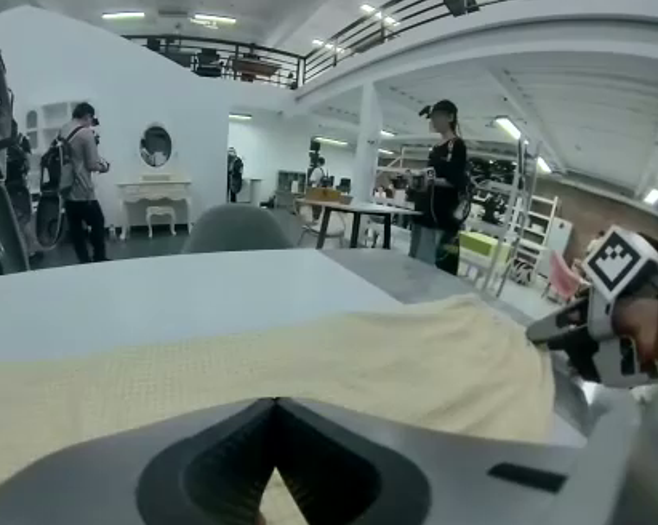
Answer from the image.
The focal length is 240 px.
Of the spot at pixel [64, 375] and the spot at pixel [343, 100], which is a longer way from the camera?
spot at pixel [343, 100]
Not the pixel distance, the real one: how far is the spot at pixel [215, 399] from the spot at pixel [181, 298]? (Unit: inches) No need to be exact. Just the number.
7
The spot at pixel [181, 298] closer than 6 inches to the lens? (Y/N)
N
